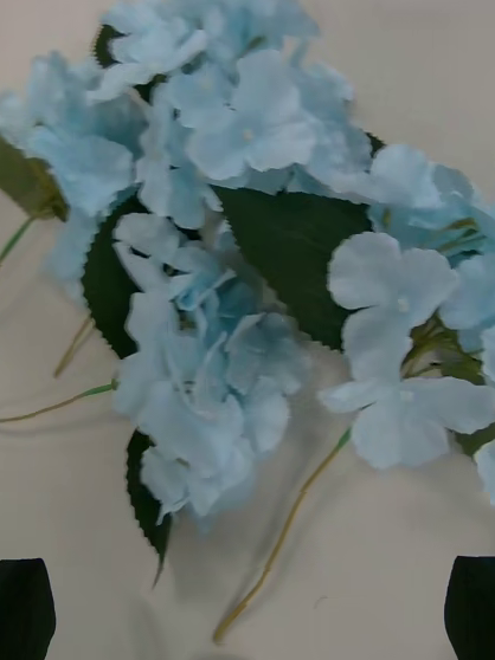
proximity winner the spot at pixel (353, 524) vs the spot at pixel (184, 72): spot at pixel (184, 72)
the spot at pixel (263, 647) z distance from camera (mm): 276
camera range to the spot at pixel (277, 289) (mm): 198
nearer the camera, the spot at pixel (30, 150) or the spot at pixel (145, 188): spot at pixel (145, 188)
